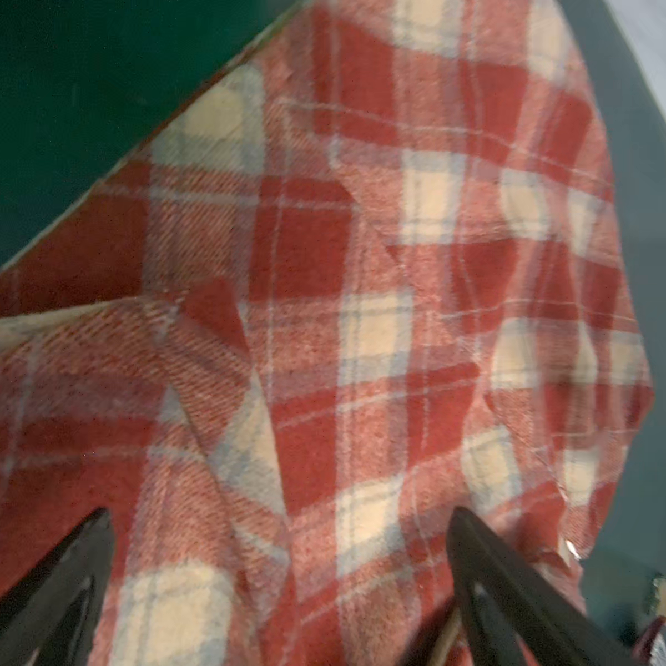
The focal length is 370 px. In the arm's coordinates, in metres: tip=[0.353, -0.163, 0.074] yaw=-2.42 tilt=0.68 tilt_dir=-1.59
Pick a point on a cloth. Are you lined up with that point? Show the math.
Cloth: at (311, 338)
Where the gripper would land if it went straight down: (205, 469)
Offset right in the image ≈ 0.051 m
Offset up in the image ≈ 0.047 m
Image right, in the arm's axes = (cos(yaw), sin(yaw)) = (cos(-2.42), sin(-2.42)) = (-0.751, -0.661)
Image up, in the arm's axes = (-sin(yaw), cos(yaw)) = (0.661, -0.751)
Move = offset right · image right + offset up · image up = 0.051 · (-0.751, -0.661) + 0.047 · (0.661, -0.751) = (-0.007, -0.069) m
New position = tip + move = (0.353, -0.163) + (-0.007, -0.069) = (0.346, -0.232) m
Length of the move = √((-0.007)² + (-0.069)²) = 0.069 m
Lined up (within 0.02 m)? 0.069 ≥ 0.02, so no
